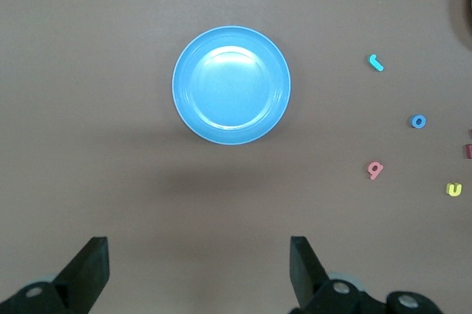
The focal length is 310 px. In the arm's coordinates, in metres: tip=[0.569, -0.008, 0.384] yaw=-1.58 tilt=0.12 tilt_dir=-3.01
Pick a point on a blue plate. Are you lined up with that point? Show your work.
Blue plate: pixel (232, 73)
Spot straight below the gripper: (209, 116)
Gap right in the picture ~ 0.039 m
Gap up in the picture ~ 0.073 m
Picture right, in the arm's axes = (cos(yaw), sin(yaw)) = (cos(-1.58), sin(-1.58)) = (-0.009, -1.000)
Picture up, in the arm's axes = (-sin(yaw), cos(yaw)) = (1.000, -0.009)
Move = gap right * picture right + gap up * picture up = 0.039 * (-0.009, -1.000) + 0.073 * (1.000, -0.009) = (0.073, -0.040) m
New position = tip + move = (0.569, -0.008) + (0.073, -0.040) = (0.642, -0.048) m
Distance to move = sqrt(0.073**2 + (-0.040)**2) = 0.083 m
Lined up (within 0.02 m)? 0.083 >= 0.02, so no
